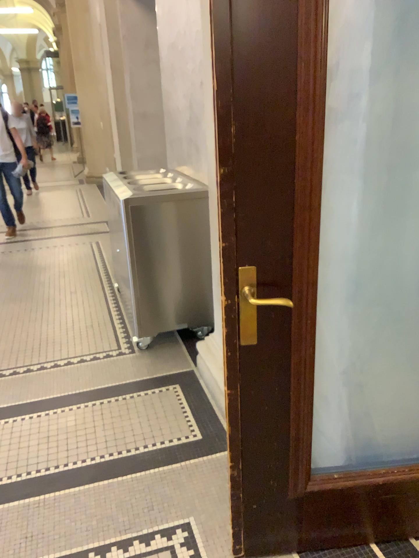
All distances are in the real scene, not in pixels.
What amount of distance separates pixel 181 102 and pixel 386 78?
2.18 m

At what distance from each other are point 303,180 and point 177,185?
184 centimetres

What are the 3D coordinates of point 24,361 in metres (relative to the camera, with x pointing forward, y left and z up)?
(2.96, 1.18, -0.53)

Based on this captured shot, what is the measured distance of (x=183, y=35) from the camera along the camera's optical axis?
118 inches

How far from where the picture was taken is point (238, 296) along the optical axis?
1.28 metres

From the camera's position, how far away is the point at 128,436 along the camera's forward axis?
227 centimetres

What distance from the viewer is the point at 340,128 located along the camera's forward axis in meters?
1.51

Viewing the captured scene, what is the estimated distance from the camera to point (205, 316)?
9.56ft

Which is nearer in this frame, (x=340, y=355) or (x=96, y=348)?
(x=340, y=355)

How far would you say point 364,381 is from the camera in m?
1.70

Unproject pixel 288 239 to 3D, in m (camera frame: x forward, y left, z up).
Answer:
(1.25, -0.21, 0.10)

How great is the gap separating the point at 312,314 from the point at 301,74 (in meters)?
0.63

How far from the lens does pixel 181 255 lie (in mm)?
2912

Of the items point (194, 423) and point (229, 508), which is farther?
point (194, 423)

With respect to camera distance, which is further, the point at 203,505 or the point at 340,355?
the point at 203,505

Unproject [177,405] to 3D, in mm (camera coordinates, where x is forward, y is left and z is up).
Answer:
(2488, 178, -680)

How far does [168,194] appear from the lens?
9.02 ft

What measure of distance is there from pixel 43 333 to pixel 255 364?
237 centimetres

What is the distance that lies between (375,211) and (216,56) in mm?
712

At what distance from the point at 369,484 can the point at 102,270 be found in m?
3.43

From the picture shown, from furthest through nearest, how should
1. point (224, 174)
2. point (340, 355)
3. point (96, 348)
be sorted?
point (96, 348), point (340, 355), point (224, 174)

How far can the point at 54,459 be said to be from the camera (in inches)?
84.1

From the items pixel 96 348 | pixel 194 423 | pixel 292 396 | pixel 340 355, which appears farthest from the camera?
pixel 96 348
